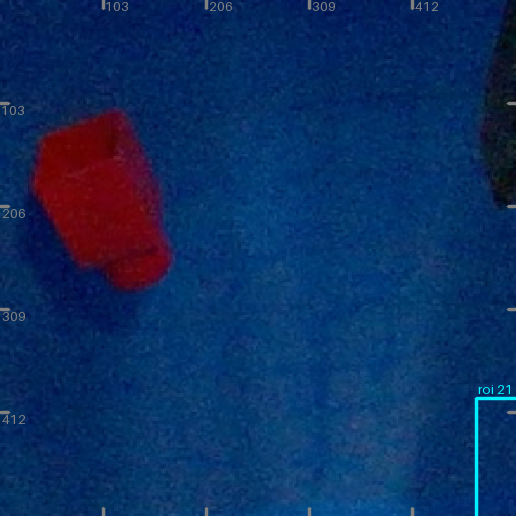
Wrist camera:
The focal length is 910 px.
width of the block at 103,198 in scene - 40 millimeters
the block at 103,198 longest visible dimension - 63 millimeters
